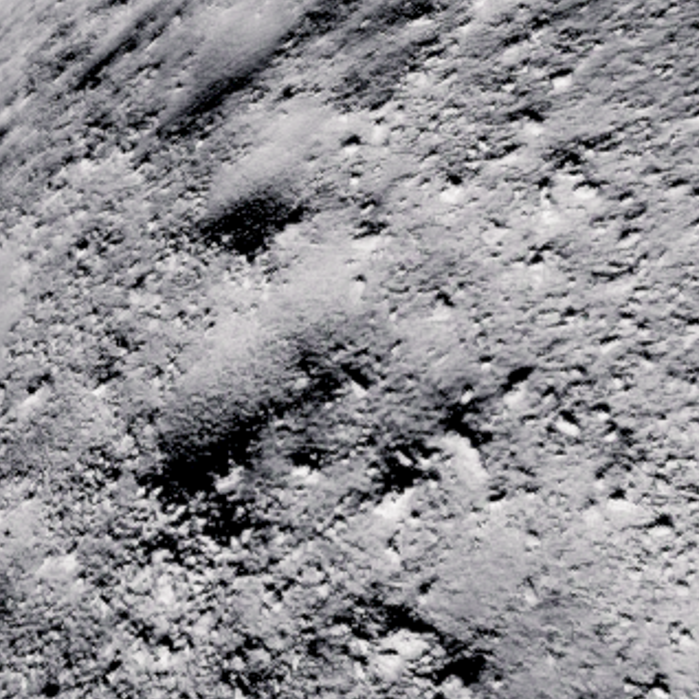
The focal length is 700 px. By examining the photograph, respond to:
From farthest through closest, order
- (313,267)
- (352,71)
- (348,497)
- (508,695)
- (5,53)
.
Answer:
1. (5,53)
2. (352,71)
3. (313,267)
4. (348,497)
5. (508,695)

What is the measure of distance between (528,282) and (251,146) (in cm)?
184

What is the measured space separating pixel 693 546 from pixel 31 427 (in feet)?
9.89

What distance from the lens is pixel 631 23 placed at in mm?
2192

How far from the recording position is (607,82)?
217cm

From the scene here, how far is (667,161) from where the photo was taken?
6.36 feet

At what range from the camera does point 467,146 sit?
2466mm

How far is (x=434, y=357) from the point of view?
2219 millimetres

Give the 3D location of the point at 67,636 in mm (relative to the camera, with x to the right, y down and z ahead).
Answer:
(-1001, 988, 2803)

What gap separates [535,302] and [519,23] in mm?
1224

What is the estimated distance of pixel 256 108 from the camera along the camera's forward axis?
11.5 feet

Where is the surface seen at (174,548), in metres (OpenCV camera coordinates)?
(-0.60, 0.66, 2.63)

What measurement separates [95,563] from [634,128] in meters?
2.47

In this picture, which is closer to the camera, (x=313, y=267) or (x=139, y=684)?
(x=139, y=684)

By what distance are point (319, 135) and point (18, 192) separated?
10.3ft

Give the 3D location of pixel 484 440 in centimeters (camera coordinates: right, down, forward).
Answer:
(38, 24, 201)

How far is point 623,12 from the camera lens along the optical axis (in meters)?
2.23

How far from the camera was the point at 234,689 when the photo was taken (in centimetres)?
225

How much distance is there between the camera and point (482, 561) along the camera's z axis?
74.6 inches

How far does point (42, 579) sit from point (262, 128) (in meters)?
2.15

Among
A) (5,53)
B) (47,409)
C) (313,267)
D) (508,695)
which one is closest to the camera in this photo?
(508,695)

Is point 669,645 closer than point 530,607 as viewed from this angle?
Yes

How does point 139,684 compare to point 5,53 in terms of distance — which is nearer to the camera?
point 139,684
